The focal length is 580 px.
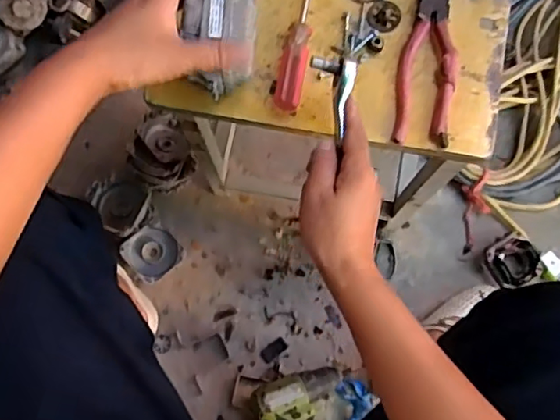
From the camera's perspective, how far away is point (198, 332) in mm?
933

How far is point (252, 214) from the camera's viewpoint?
976 mm

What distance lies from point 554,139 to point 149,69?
32.27 inches

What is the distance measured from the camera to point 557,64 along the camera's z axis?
3.278 feet

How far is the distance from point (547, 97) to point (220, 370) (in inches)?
28.02

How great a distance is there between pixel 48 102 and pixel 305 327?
0.626 metres

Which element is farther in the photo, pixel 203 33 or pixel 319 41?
pixel 319 41

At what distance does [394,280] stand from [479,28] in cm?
48.5

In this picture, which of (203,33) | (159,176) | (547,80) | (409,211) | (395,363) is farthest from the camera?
(547,80)

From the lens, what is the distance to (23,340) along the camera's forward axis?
456 mm

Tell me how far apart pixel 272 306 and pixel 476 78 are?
51.6 cm

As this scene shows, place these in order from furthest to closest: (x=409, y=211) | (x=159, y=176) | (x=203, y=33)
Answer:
(x=159, y=176) > (x=409, y=211) > (x=203, y=33)

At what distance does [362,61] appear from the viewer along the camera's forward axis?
1.835 ft

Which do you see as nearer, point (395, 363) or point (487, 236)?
point (395, 363)

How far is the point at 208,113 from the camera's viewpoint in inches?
21.95

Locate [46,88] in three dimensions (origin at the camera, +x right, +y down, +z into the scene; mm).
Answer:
(-158, -82, 394)

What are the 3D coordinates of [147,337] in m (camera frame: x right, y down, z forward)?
(-0.134, 0.129, 0.588)

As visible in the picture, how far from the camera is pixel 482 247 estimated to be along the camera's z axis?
964 mm

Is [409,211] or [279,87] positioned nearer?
[279,87]

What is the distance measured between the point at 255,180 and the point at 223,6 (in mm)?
517

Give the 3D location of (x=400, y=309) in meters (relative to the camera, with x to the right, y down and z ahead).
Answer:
(0.089, 0.074, 0.432)

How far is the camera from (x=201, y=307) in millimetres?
942

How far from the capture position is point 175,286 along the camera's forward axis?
37.27 inches
